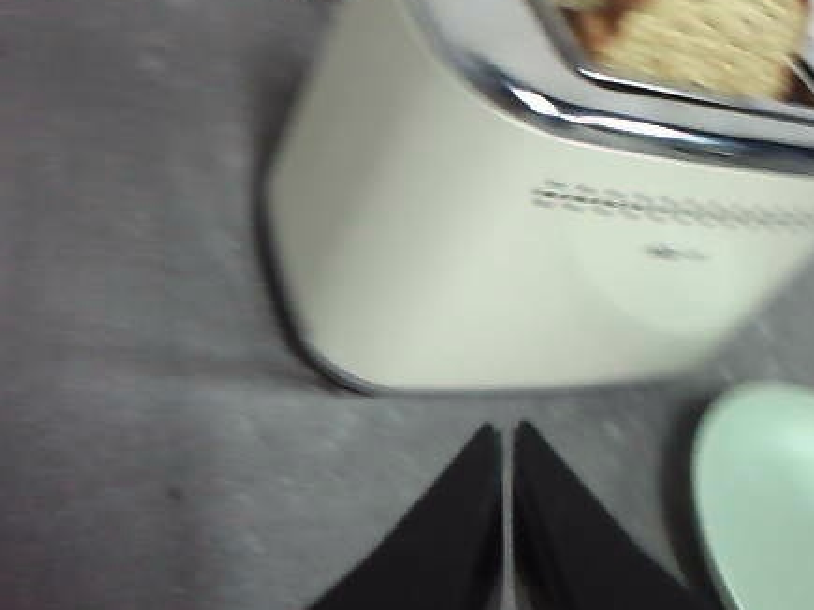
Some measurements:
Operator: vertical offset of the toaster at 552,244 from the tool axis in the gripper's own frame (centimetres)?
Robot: The up/down offset of the toaster at 552,244 from the tool axis, in the gripper's own frame, is 4.3 centimetres down.
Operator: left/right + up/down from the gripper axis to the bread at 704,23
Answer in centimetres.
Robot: Aligning the claw with the bread at 704,23 in gripper coordinates takes 7.6 centimetres right and 3.4 centimetres up.
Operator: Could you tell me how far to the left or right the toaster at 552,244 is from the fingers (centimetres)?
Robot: The off-center distance of the toaster at 552,244 from the gripper centerline is 1.6 centimetres right.
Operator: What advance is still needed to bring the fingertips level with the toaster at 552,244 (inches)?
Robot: Measured along the approach axis, the fingertips are short of the toaster at 552,244 by 7.8 inches.
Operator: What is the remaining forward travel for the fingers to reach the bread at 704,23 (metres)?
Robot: Along the tool axis, the bread at 704,23 sits beyond the tool tip by 0.240 metres.
